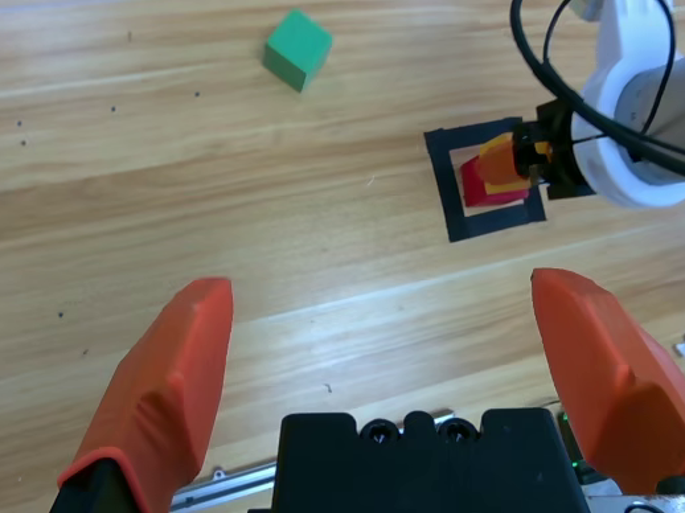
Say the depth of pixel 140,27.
That's 43.1 centimeters.
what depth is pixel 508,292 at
Close to 47.3 centimeters.
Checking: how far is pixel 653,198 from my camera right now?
Around 29.2 centimeters.
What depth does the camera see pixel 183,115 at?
Depth: 43.1 centimeters.
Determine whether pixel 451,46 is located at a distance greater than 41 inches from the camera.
No.
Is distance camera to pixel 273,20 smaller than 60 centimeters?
Yes.
